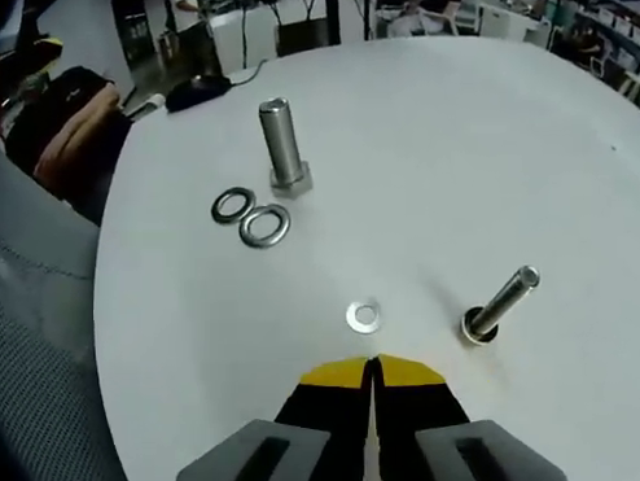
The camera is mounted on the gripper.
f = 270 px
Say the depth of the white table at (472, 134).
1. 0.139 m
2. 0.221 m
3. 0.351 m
2
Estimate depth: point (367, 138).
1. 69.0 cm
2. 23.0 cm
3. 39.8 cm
2
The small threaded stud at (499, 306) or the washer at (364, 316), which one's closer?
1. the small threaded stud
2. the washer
1
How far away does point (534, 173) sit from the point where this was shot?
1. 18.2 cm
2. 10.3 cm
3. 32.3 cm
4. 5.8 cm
1
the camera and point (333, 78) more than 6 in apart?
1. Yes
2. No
1
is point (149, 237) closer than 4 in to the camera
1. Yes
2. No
2
